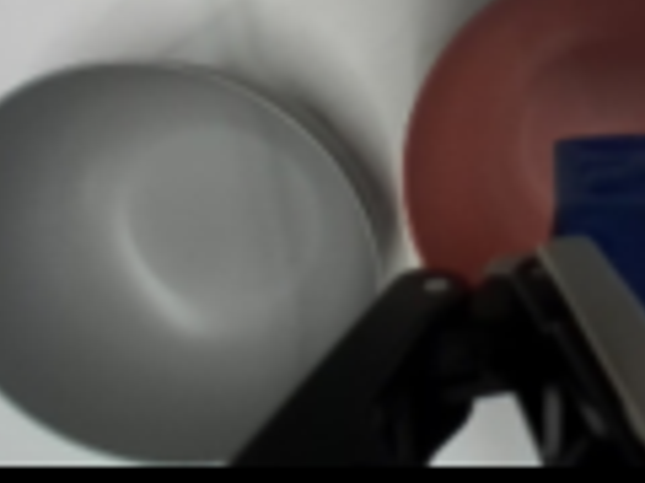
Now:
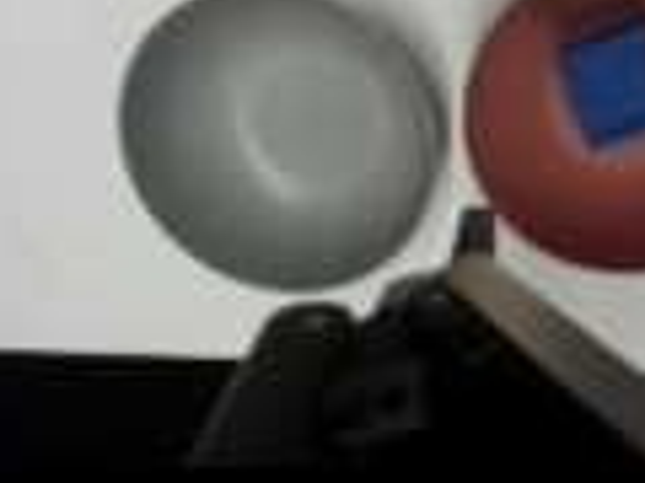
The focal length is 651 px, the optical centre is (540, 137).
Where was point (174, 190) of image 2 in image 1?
[32, 348]
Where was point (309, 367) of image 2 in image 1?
on the gripper
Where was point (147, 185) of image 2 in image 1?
out of view
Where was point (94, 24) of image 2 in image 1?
out of view
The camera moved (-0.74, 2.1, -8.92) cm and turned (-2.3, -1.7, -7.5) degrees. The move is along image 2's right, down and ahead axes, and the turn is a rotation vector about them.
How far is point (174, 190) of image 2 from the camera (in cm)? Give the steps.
Match in image 1: (32, 348)
Lens distortion: small
With the camera's turn undone = (32, 348) rotated by (2.3, 1.7, 7.5) degrees = (47, 251)
Shift in x = 47 - 174 = -127 px
Pixels from centre = 47 - 540 = -493 px
Depth = (focal length * move right - pixels from centre * move ahead) / shift = (651 * (-0.74) - (-493) * (-8.92)) / (-127) = (-481.74 - 4397.56) / (-127) = -4879.3 / (-127) = 38.4 cm
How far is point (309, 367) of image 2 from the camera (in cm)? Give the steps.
Match in image 1: it moves with the camera, so can't triangulate
Depth: about 9.0 cm
